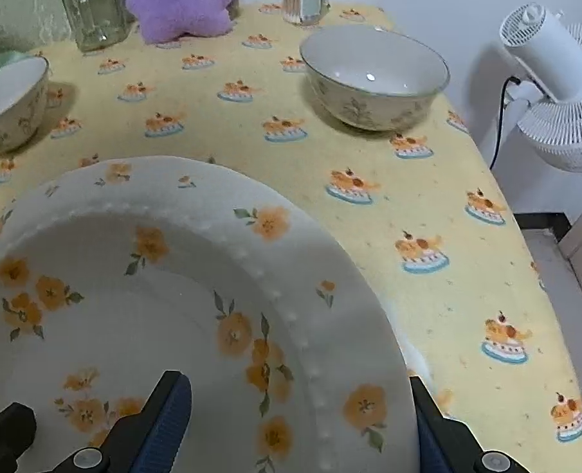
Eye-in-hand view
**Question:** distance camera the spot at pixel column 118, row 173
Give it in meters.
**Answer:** 0.136 meters

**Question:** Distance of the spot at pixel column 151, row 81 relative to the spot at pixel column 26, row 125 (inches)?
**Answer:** 5.7 inches

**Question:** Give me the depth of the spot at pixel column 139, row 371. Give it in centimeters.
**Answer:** 12.4 centimeters

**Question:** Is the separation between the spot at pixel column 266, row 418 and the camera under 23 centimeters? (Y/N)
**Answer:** Y

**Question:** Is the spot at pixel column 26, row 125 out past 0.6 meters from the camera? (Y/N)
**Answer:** N

